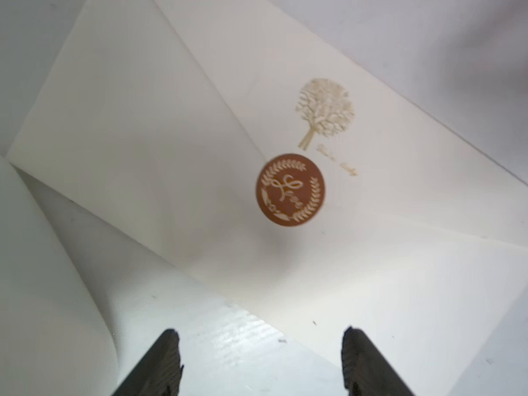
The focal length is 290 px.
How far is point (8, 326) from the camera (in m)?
0.081
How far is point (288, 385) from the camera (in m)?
0.138
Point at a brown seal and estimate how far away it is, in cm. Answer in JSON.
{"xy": [291, 181], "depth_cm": 12.5}
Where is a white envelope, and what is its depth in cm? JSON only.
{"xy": [161, 118], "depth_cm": 12.2}
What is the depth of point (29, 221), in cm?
11.1
